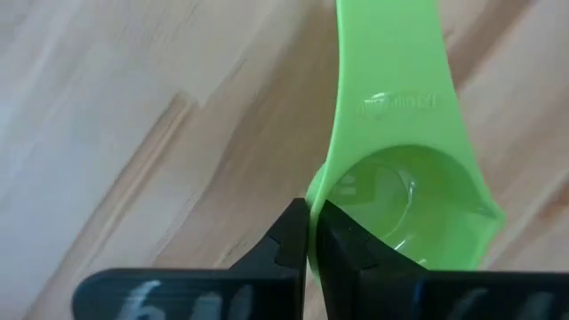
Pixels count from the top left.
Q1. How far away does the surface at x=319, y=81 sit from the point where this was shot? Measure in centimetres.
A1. 12.2cm

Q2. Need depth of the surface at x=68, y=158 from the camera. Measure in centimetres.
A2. 11.2cm

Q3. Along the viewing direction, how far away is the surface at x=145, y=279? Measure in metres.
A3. 0.035m

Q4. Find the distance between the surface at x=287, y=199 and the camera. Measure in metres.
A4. 0.133m

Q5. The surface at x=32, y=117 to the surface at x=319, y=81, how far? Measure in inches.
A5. 4.4in

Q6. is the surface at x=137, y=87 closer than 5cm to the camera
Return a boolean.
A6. false

